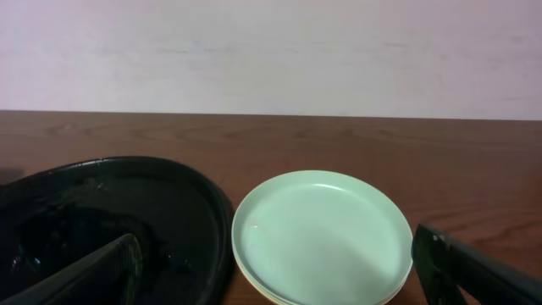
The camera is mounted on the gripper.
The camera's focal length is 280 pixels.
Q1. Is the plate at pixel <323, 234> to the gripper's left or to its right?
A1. Right.

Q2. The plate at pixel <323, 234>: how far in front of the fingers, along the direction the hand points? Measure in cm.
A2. Roughly 17.0 centimeters.

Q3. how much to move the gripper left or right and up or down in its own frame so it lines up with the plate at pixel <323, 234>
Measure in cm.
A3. Right by 6.0 centimeters and down by 14.1 centimeters.

